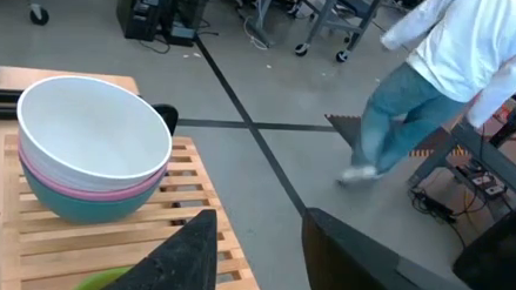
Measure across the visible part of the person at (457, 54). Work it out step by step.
True size ≈ 59.3 cm
Opposite edges: (413, 10), (504, 101)
Apparent size = √((504 - 413)² + (101 - 10)²) = 129 px
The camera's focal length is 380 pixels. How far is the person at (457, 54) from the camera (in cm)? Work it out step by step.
Depth = focal length · true size / apparent size = 380 · 59.3 / 129 = 174.7 cm
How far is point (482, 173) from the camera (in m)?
2.49
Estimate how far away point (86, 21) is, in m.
3.03
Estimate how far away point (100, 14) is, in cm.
319.6
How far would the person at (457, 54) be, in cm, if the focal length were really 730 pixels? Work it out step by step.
Depth = focal length · true size / apparent size = 730 · 59.3 / 129 = 335.6 cm
